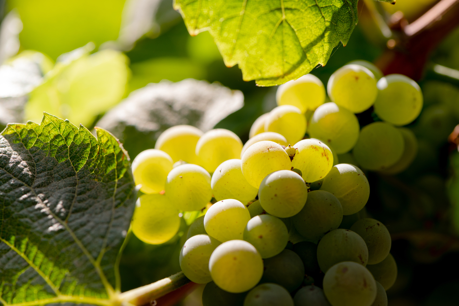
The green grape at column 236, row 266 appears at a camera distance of 4.6 inches.
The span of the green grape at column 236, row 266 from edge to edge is 0.6 inches.
